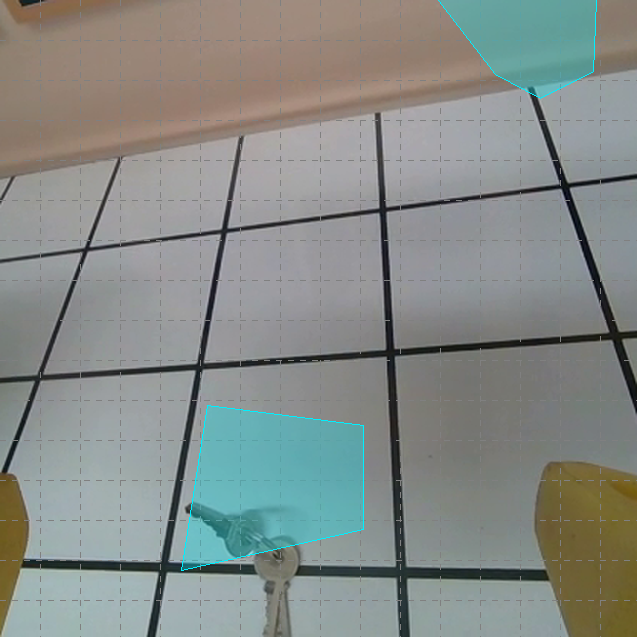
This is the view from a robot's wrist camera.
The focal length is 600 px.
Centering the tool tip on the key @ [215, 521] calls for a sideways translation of 2.3 centimetres to the left.
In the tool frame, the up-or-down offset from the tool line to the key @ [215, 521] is 14.1 centimetres down.
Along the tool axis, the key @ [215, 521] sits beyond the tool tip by 12.0 centimetres.
